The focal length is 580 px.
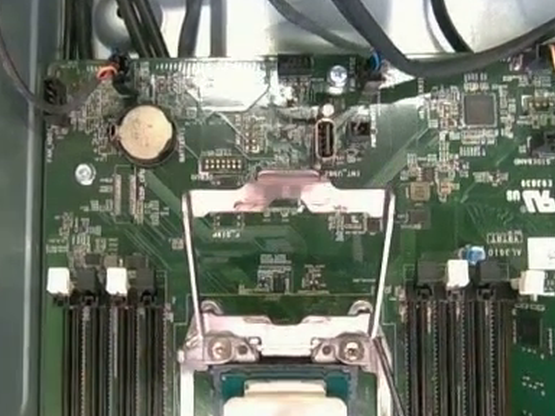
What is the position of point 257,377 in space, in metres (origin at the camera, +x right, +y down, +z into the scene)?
(-0.007, 0.060, 0.198)

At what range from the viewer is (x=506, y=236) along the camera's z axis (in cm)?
21.0

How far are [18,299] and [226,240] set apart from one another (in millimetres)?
76

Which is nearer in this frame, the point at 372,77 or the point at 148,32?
the point at 372,77

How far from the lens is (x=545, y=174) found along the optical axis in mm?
213

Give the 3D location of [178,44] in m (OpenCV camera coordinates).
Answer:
(-0.040, -0.067, 0.236)

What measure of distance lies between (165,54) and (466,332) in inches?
6.13

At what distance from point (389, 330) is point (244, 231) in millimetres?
63

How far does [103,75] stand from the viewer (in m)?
0.196

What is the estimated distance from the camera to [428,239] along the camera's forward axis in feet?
0.690

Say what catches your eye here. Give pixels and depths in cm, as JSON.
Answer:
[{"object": "cpu cover", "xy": [286, 207], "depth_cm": 20.8}]

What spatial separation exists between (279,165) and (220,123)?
0.028m

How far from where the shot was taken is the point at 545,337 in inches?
7.12

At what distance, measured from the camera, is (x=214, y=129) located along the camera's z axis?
215 millimetres

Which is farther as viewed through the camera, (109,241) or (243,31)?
(243,31)

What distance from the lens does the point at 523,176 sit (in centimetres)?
21.3

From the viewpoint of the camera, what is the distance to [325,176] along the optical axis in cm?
21.1

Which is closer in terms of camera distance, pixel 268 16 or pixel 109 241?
pixel 109 241
